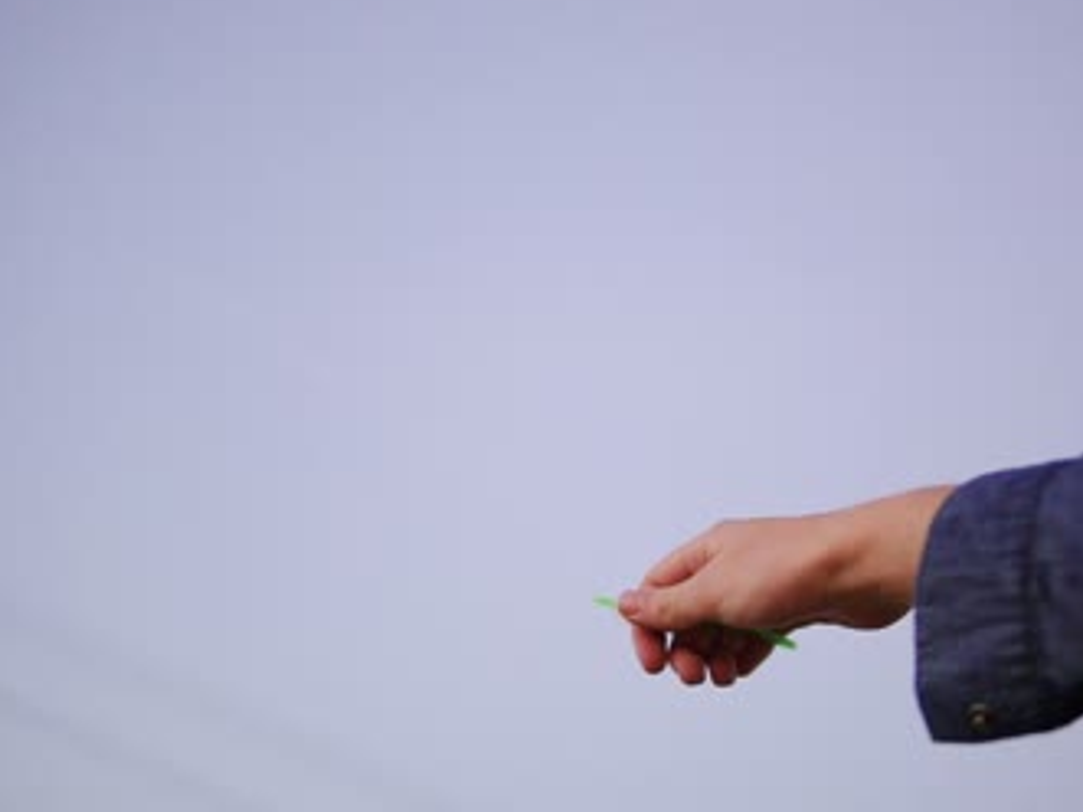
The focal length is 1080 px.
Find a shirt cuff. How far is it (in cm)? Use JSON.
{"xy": [986, 617], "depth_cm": 46.8}
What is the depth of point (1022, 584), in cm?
45.4
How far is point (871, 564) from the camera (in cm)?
56.5
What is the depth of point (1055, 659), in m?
0.455
